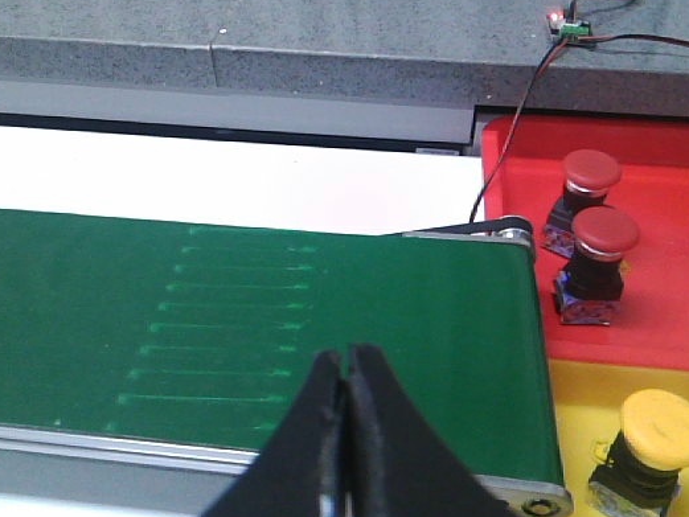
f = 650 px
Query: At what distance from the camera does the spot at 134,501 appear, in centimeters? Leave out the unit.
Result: 36.2
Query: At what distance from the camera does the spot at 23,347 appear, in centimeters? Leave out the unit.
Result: 34.7
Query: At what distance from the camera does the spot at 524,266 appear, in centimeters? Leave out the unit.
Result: 38.3
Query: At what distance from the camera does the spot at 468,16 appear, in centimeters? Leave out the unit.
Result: 56.0
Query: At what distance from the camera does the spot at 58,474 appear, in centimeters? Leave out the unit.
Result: 34.4
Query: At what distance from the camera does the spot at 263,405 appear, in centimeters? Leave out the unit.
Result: 32.0
